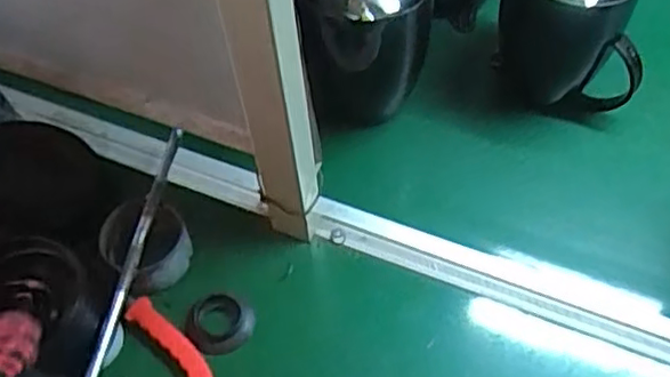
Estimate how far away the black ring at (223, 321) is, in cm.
65.1
